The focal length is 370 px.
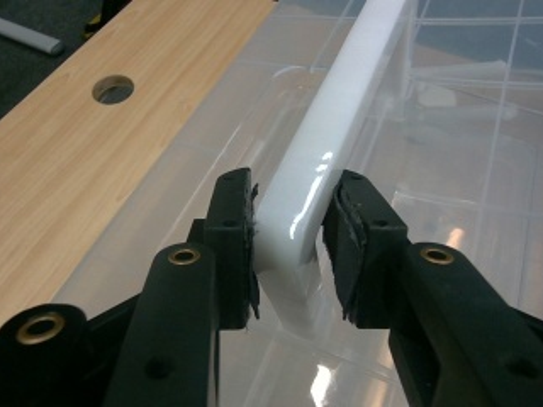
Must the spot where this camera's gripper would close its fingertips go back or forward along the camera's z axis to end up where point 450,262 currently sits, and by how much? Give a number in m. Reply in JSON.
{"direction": "back", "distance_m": 0.034}

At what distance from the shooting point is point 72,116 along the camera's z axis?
1.355 ft

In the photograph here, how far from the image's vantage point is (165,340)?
0.179ft

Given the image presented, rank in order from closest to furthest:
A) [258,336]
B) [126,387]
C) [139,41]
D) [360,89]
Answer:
1. [126,387]
2. [360,89]
3. [258,336]
4. [139,41]

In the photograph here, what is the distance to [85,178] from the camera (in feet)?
1.222

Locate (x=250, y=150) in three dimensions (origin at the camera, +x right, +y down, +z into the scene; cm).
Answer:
(-2.3, -5.8, 39.7)

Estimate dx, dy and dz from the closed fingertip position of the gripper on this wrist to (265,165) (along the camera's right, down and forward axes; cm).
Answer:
(-0.9, -3.6, 28.0)

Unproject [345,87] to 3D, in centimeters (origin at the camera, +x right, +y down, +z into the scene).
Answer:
(2.6, -4.1, 12.9)

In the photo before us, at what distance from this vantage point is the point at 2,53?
1.396m

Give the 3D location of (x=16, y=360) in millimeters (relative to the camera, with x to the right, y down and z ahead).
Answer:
(-37, 23, 53)

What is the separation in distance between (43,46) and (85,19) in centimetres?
23.4

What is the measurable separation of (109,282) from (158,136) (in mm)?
167

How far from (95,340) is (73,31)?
1.766m

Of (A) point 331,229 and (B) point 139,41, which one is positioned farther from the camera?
(B) point 139,41

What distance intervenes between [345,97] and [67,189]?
334mm

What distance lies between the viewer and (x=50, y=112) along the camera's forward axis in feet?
1.357

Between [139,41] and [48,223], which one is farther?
[139,41]

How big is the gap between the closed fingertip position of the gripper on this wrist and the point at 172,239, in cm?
25.6

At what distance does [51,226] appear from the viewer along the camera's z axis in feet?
1.131

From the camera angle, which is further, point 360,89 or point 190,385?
point 360,89

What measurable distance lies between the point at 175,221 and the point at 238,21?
31.4 centimetres

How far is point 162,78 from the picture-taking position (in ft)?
1.463

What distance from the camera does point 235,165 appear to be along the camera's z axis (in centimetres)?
38.5

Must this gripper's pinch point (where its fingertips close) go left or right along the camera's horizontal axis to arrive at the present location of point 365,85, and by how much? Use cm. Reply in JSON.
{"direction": "right", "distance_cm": 3.1}

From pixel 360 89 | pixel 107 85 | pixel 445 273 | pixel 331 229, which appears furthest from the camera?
pixel 107 85

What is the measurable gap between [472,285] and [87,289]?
32.3 cm

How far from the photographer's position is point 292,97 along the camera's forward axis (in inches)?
17.12
